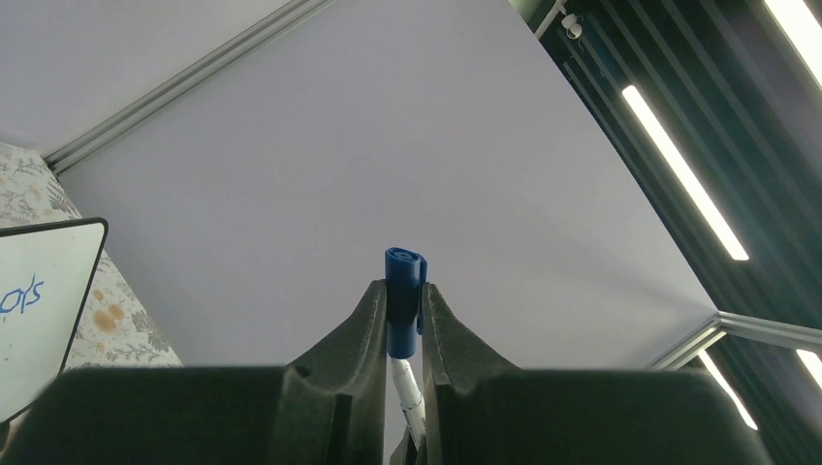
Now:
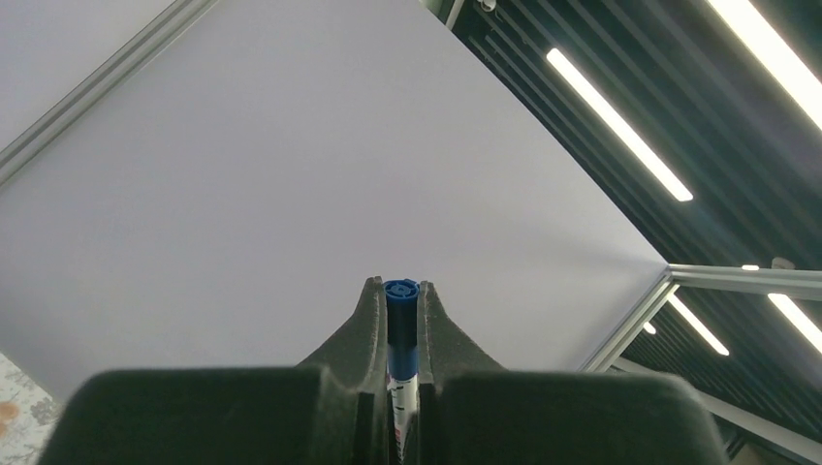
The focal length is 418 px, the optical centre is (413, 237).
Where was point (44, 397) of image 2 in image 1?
[140, 309]
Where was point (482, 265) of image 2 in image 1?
[536, 276]
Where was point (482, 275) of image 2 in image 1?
[534, 285]
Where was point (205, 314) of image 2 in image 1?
[280, 269]
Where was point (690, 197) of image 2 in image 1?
[746, 257]
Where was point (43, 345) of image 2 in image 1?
[142, 266]
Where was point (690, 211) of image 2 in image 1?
[743, 271]
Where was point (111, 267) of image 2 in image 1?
[209, 211]
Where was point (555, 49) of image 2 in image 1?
[632, 86]
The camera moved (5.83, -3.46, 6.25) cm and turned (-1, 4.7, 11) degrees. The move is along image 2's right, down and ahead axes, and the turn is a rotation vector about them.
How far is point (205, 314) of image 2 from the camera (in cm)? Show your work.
In image 1: (280, 269)
Lens distortion: small
Without the rotation = (280, 269) rotated by (1, -4.7, -11) degrees = (250, 291)
Shift in x = 250 - 205 = 45 px
Pixels from centre = 250 - 413 = -163 px
Depth = (focal length · move right - pixels from centre · move ahead) / shift = (418 · 5.83 - (-163) · 6.25) / 45 = (2436.94 - (-1018.75)) / 45 = 3455.69 / 45 = 76.8 cm
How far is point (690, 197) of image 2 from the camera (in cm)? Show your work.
In image 1: (746, 257)
Lens distortion: small
Without the rotation = (746, 257) rotated by (1, -4.7, -11) degrees = (691, 192)
Shift in y = 192 - 197 = -5 px, too small to triangulate
Estimated depth ≈ 262.7 cm
